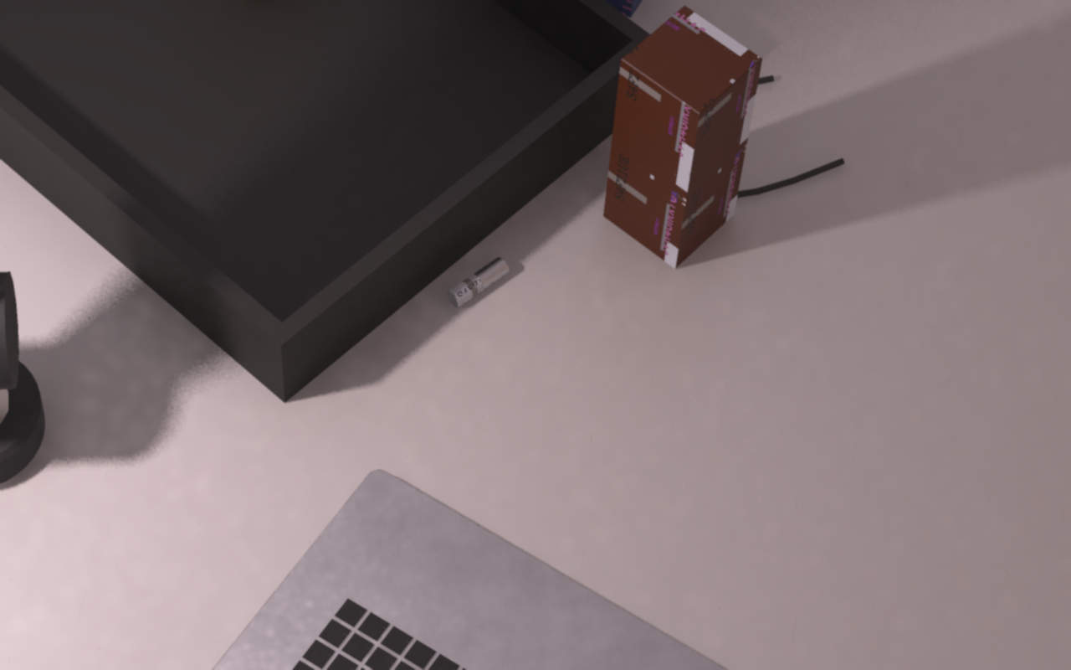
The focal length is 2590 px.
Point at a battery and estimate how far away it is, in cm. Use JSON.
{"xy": [478, 282], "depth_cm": 193.4}
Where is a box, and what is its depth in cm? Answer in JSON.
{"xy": [680, 135], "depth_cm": 184.4}
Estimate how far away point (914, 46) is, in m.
2.10
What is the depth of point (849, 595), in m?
1.81
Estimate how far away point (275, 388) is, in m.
1.88
